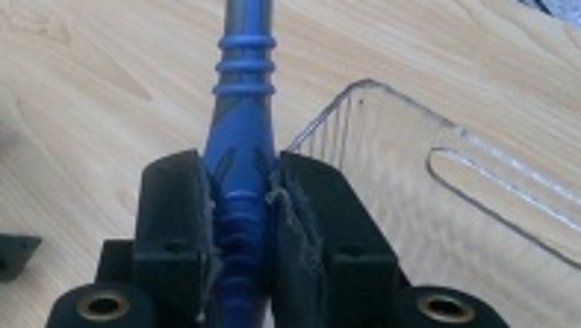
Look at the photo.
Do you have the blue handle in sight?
yep
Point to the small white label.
not found
